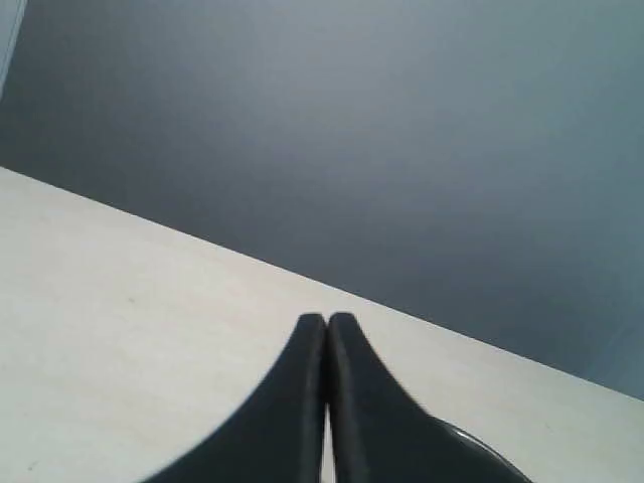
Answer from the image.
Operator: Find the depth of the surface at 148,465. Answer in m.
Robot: ~0.33 m.
